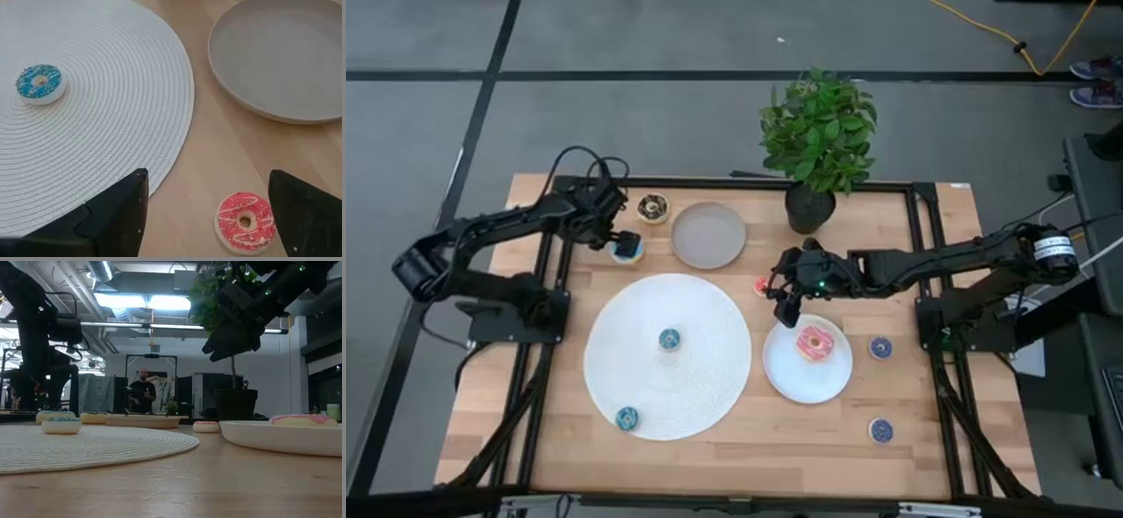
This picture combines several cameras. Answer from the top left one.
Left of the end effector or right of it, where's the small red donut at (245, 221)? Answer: Right
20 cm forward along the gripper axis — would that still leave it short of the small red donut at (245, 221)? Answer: No
